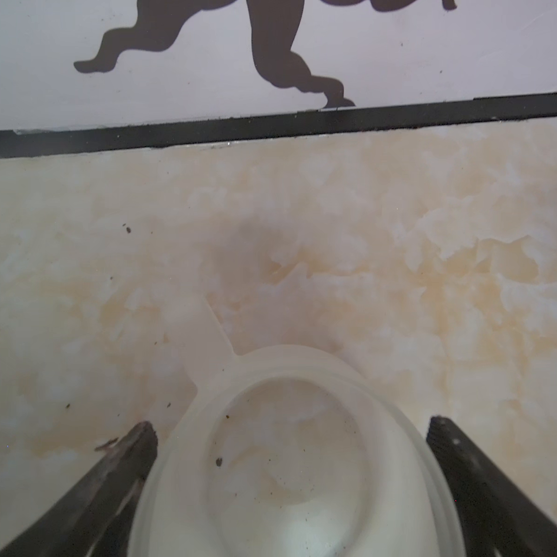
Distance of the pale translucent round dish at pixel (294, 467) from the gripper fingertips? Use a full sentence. The separation between the fingertips and the pale translucent round dish at pixel (294, 467) measures 2.6 inches.
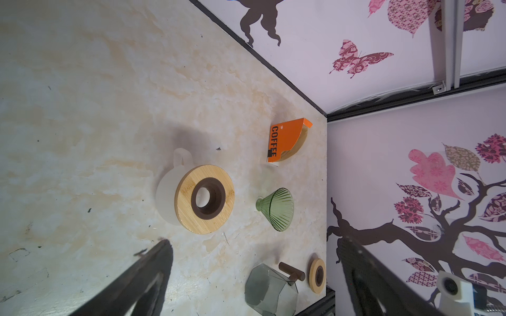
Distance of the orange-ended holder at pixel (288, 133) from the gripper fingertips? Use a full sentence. The separation between the fingertips and the orange-ended holder at pixel (288, 133) measures 16.7 inches.
